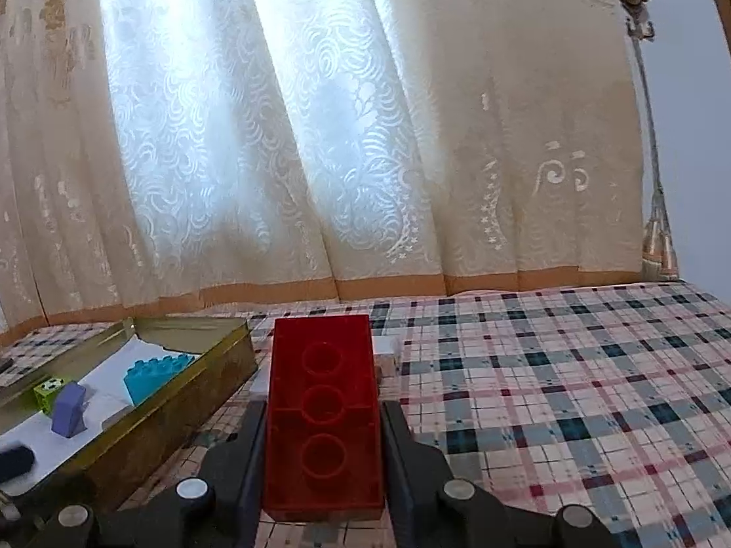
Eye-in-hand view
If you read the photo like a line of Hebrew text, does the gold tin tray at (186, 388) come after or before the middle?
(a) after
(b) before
a
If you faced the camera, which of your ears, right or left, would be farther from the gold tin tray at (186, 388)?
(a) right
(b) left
b
